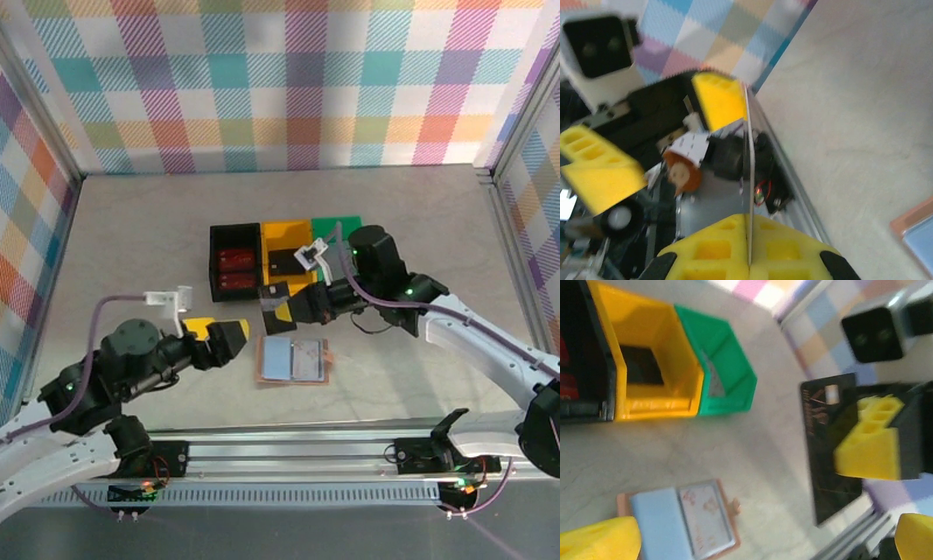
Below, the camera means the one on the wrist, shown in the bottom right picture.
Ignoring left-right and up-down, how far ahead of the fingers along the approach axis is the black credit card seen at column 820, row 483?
53 millimetres.

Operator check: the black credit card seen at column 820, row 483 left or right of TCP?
Right.

